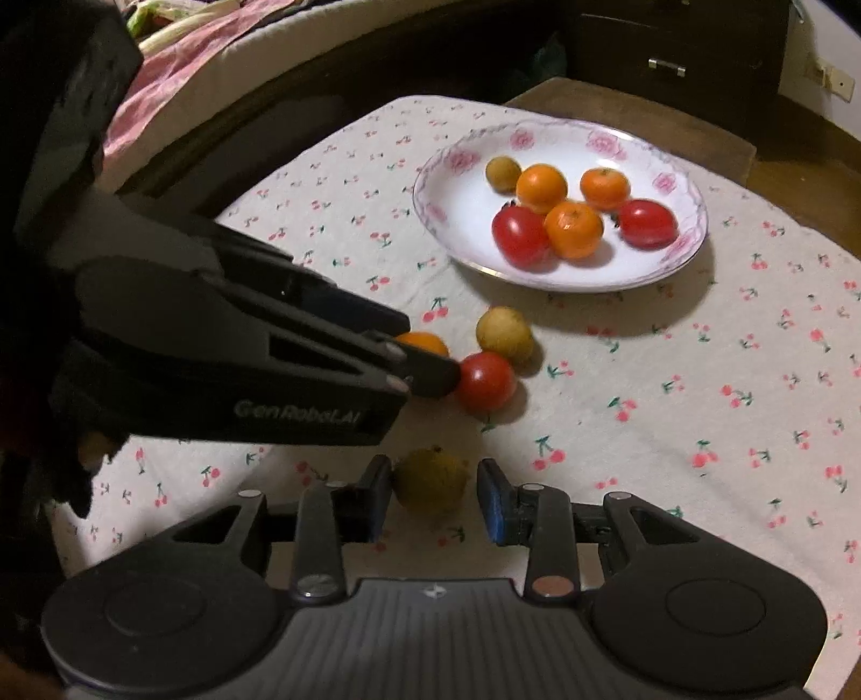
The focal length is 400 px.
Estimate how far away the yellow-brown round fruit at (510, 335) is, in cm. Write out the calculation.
Real size ≈ 2.9 cm
Edges: (479, 320), (533, 346)
Size in the image = √((533 - 479)² + (346 - 320)²) = 60 px
Distance from the camera = focal length × real size / size in the image = 400 × 2.9 / 60 = 19.3 cm
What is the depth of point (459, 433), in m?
0.191
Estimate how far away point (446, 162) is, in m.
0.260
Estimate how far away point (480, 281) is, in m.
0.235
